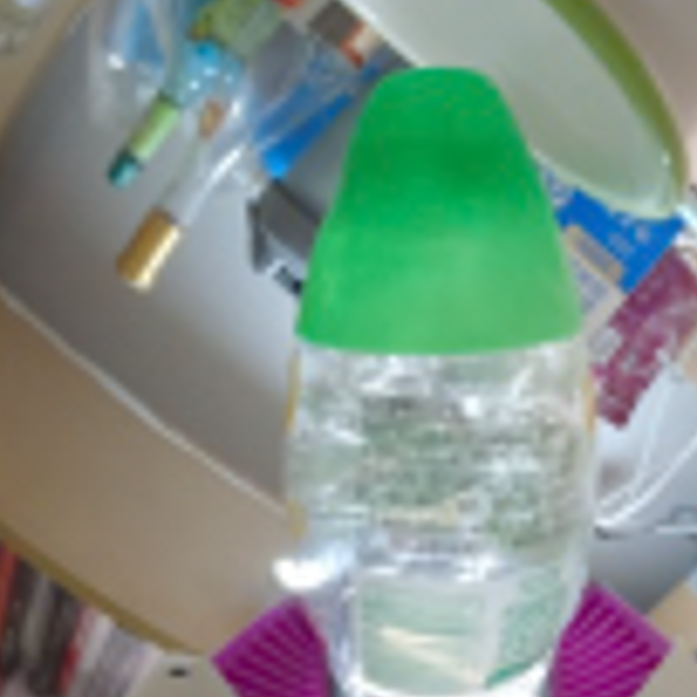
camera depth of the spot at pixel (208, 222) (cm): 65.9
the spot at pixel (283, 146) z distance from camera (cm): 37.0
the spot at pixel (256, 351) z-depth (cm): 70.4
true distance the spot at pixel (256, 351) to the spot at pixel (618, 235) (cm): 44.4
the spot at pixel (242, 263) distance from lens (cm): 67.2
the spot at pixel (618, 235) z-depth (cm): 38.6
